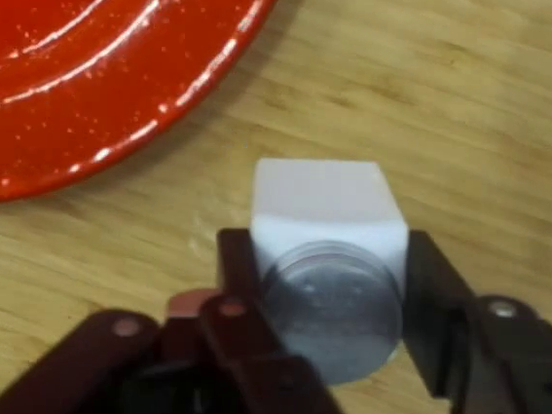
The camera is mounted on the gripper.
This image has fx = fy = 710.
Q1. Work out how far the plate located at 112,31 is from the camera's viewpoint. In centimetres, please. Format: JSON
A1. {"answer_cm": 23.8}

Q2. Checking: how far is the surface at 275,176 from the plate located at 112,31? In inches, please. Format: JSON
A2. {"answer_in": 3.6}

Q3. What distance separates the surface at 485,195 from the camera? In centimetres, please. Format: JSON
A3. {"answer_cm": 26.8}

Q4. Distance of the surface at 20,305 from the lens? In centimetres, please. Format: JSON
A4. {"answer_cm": 28.3}

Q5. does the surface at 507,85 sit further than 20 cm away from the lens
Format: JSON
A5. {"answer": true}

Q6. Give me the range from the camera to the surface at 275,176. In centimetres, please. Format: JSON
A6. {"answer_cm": 18.8}

